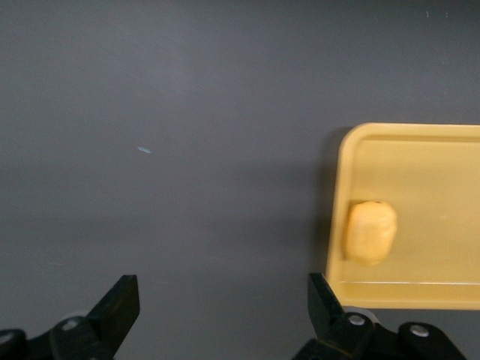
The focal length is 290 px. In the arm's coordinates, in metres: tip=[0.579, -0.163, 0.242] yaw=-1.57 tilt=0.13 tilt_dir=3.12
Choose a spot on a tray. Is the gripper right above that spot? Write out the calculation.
Tray: at (435, 172)
Going straight down, the gripper lands at: (235, 190)
Error right in the image ~ 0.274 m
Error up in the image ~ 0.021 m
Image right, in the arm's axes = (cos(yaw), sin(yaw)) = (cos(-1.57), sin(-1.57)) = (0.001, -1.000)
Image up, in the arm's axes = (-sin(yaw), cos(yaw)) = (1.000, 0.001)
Move = error right * image right + error up * image up = 0.274 * (0.001, -1.000) + 0.021 * (1.000, 0.001) = (0.021, -0.274) m
Goal = tip + move = (0.579, -0.163) + (0.021, -0.274) = (0.600, -0.437) m
Distance to move = sqrt(0.021**2 + (-0.274)**2) = 0.275 m
Lined up (within 0.02 m)? 0.275 >= 0.02, so no
